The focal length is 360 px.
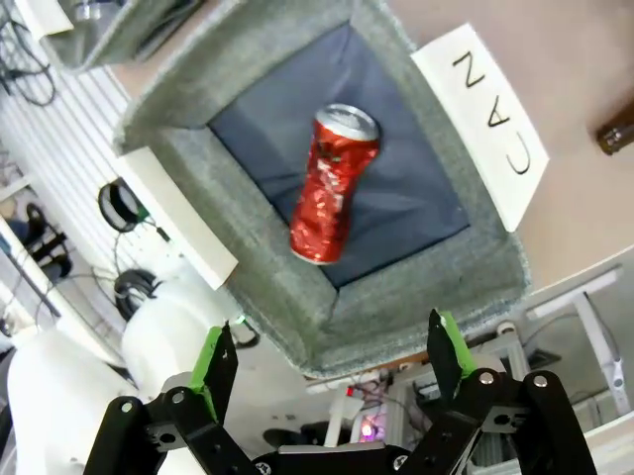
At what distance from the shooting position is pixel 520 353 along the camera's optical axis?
118.5 cm

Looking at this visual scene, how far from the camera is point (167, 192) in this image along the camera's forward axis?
0.279 m

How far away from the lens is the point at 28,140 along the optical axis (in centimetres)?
56.2

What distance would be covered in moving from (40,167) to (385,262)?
71.3 centimetres

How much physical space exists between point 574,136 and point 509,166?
123mm

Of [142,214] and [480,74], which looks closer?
[480,74]

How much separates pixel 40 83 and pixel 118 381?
1.878 feet

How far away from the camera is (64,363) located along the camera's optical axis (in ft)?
0.880

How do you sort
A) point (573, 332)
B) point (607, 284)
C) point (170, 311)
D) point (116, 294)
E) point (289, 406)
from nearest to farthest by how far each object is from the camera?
point (170, 311) < point (116, 294) < point (607, 284) < point (573, 332) < point (289, 406)

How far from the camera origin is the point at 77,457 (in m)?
0.237

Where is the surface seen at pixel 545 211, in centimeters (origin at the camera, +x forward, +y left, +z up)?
(30.2, -22.1, 3.3)

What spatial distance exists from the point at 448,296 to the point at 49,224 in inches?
31.72

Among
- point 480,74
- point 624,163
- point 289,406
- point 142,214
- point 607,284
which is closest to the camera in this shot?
point 480,74

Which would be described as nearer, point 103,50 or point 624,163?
point 103,50

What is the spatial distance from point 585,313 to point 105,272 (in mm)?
1557

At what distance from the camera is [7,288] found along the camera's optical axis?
2.174 feet

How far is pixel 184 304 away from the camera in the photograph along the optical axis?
416mm

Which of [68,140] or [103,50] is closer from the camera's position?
[103,50]

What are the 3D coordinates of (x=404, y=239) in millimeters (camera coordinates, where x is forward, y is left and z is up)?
(343, -85, 5)

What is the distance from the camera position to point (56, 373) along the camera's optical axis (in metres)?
0.256

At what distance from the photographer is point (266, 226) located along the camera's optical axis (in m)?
0.353

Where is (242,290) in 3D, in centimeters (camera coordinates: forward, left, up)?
(30.7, 6.4, -3.9)

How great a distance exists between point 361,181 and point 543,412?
26.6 centimetres
